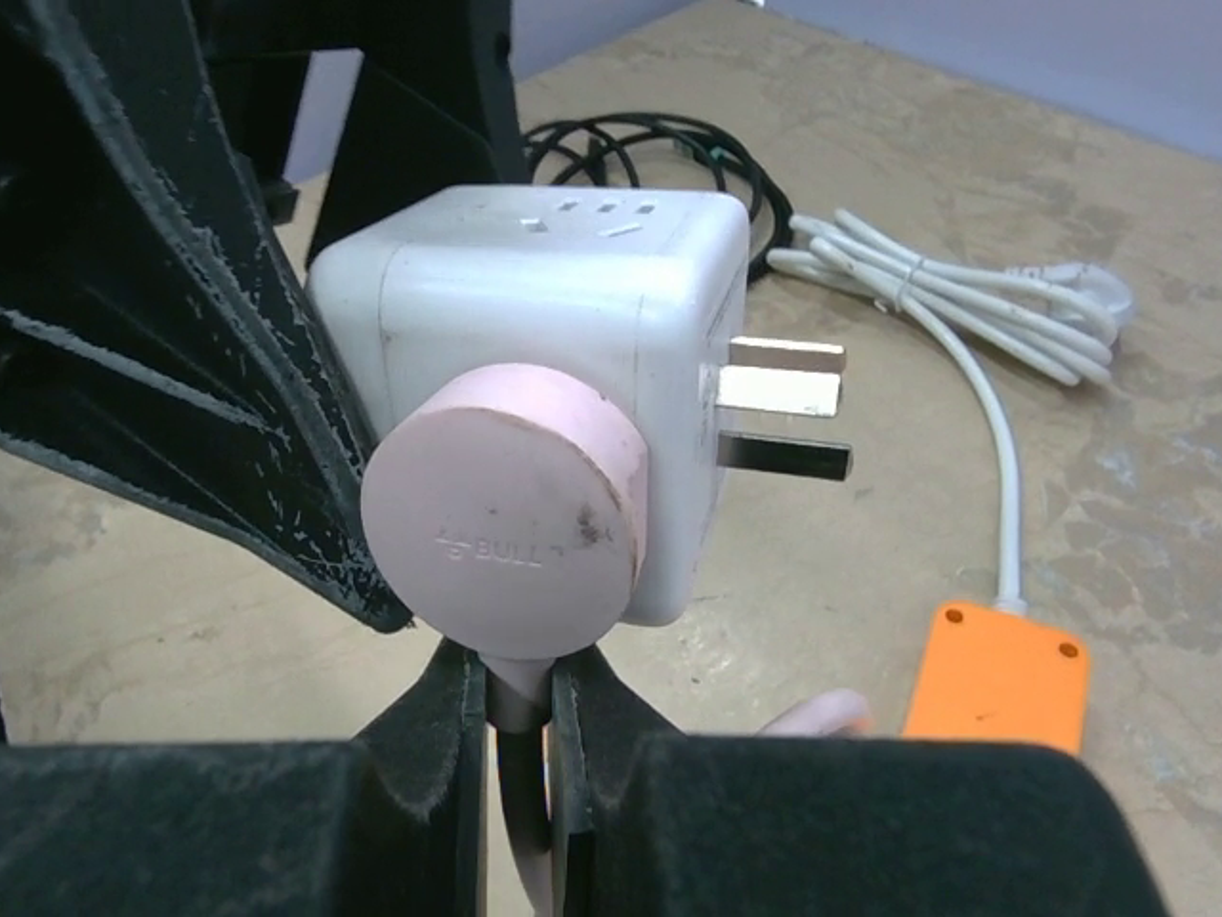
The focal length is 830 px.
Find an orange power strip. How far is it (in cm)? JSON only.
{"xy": [1003, 679], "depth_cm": 27.6}
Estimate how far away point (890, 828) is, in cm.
3.2
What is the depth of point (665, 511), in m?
0.111
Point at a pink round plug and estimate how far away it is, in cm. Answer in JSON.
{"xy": [503, 491], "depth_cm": 9.8}
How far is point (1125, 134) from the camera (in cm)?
51.1
